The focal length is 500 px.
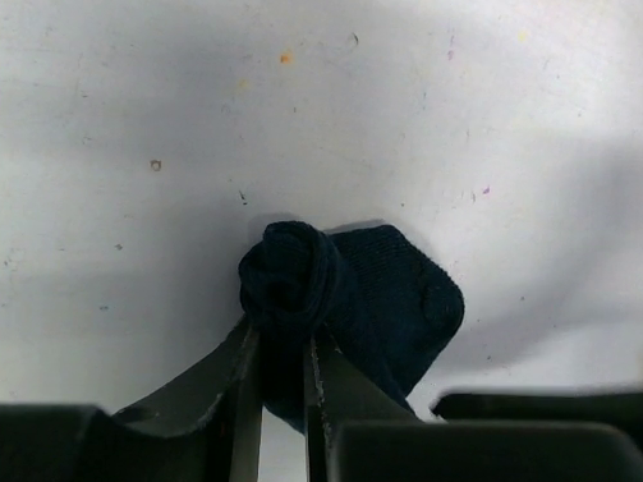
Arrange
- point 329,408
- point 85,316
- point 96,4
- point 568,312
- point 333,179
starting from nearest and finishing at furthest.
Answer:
1. point 329,408
2. point 96,4
3. point 85,316
4. point 333,179
5. point 568,312

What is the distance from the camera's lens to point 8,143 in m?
0.106

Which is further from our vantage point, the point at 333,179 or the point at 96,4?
the point at 333,179

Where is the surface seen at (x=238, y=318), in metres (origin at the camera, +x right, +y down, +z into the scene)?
(-0.026, 0.024, 0.153)

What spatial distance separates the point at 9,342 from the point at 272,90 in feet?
0.304

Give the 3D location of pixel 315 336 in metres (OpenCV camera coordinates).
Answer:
(-0.002, 0.024, 0.122)

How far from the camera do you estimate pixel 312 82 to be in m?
0.139

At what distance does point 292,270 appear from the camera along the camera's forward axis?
13.5 centimetres

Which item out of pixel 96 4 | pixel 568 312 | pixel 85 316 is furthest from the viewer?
pixel 568 312

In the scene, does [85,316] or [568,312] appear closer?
[85,316]

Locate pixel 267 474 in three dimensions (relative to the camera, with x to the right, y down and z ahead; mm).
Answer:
(-20, 89, 185)

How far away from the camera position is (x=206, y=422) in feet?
0.215

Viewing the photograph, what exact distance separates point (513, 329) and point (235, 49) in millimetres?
181

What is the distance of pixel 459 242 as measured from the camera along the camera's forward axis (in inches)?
7.65

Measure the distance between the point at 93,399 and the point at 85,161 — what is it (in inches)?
2.65

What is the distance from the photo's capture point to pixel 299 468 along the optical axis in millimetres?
193

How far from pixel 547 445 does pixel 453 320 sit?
5.85 inches

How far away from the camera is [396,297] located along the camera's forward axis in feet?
0.541

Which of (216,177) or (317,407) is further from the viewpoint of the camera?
(216,177)

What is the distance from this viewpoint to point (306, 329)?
13.0 centimetres

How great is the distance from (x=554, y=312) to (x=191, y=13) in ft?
0.711

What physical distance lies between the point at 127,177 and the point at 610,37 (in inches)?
7.34

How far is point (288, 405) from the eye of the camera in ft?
0.466
